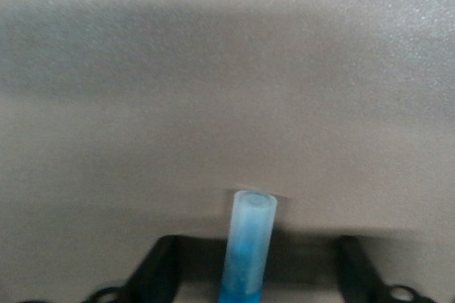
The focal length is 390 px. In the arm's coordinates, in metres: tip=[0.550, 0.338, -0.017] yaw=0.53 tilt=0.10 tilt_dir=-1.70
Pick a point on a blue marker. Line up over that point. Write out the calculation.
Blue marker: pixel (247, 258)
Where the gripper would land: (259, 249)
Error right in the picture ≈ -0.001 m
Error up in the picture ≈ 0.011 m (measured parallel to the ground, though from here the point appears below the landing spot)
Picture right, in the arm's axes = (cos(yaw), sin(yaw)) = (cos(0.53), sin(0.53)) = (0.863, 0.506)
Picture up, in the arm's axes = (-sin(yaw), cos(yaw)) = (-0.506, 0.863)
Move = error right * picture right + error up * picture up = -0.001 * (0.863, 0.506) + 0.011 * (-0.506, 0.863) = (-0.006, 0.009) m
New position = tip + move = (0.550, 0.338) + (-0.006, 0.009) = (0.544, 0.347) m
Distance to move = sqrt((-0.006)^2 + 0.009^2) = 0.011 m
Lined up to begin with (within 0.02 m)? 0.011 < 0.02, so yes
